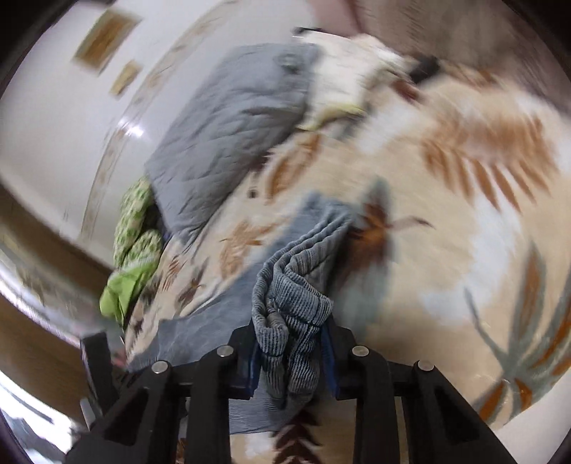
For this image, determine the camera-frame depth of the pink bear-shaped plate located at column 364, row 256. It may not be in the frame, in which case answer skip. skip
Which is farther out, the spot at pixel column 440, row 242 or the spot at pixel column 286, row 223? The spot at pixel column 286, row 223.
